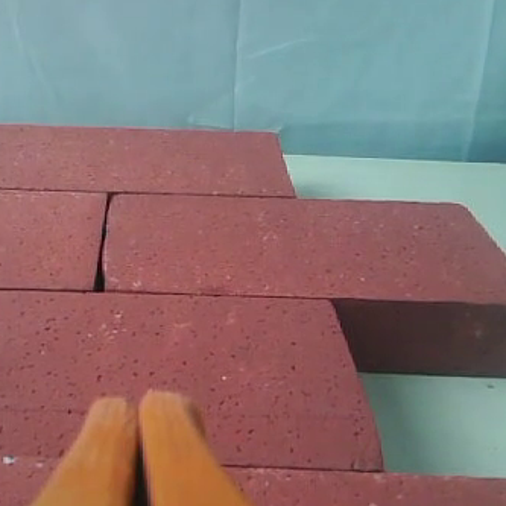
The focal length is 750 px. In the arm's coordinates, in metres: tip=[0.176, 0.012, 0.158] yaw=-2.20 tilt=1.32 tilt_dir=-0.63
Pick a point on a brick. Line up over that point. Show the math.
Brick: pixel (429, 298)
Where the gripper would land: below the picture
Gap right in the picture ≈ 0.153 m
Gap up in the picture ≈ 0.233 m
Picture right, in the arm's axes = (cos(yaw), sin(yaw)) = (cos(-2.20), sin(-2.20)) = (-0.589, -0.808)
Picture up, in the arm's axes = (-sin(yaw), cos(yaw)) = (0.808, -0.589)
Move = gap right × picture right + gap up × picture up = 0.153 × (-0.589, -0.808) + 0.233 × (0.808, -0.589) = (0.098, -0.261) m
Target = tip + move = (0.176, 0.012) + (0.098, -0.261) = (0.274, -0.249) m
Length of the move = √(0.098² + (-0.261)²) = 0.279 m
Lined up already (within 0.02 m)? 0.279 ≥ 0.02, so no
